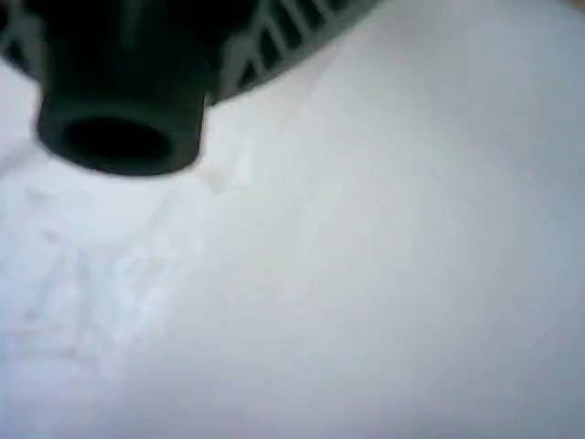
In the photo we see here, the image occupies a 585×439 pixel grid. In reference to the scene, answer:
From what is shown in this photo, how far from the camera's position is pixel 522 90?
7.18 inches

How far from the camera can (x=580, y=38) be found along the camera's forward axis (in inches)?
6.80

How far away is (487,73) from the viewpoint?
0.591 ft

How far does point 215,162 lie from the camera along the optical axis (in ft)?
0.66

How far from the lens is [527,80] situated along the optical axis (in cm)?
18.1

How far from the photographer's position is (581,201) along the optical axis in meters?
0.20

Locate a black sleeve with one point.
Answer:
(120, 120)
